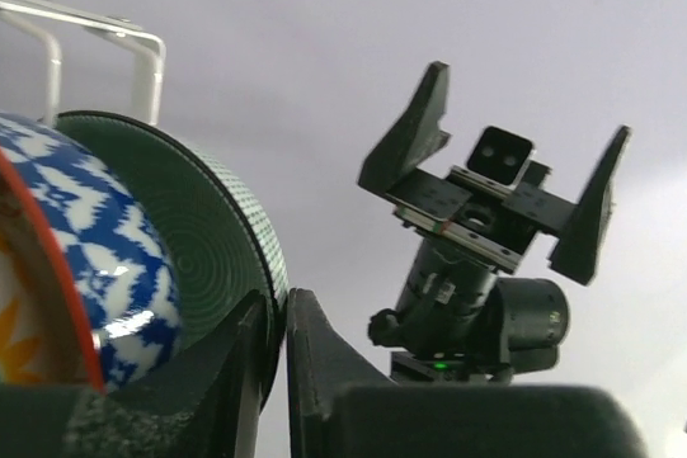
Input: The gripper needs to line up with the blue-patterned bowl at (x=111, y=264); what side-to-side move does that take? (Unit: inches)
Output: 1.2 to the left
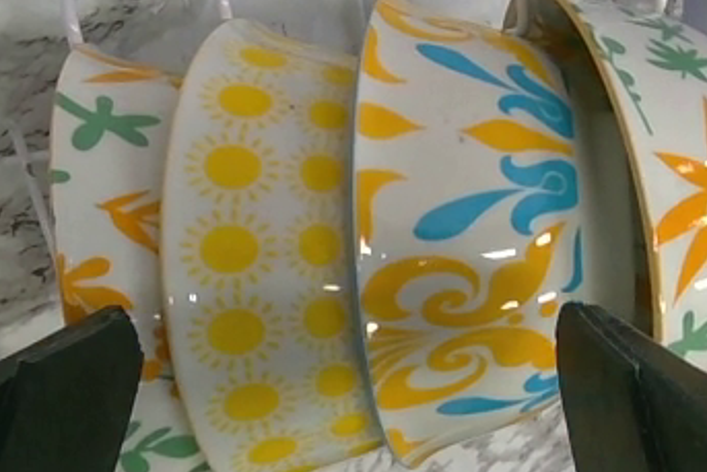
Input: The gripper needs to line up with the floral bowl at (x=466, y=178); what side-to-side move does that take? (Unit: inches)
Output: 0.9 to the right
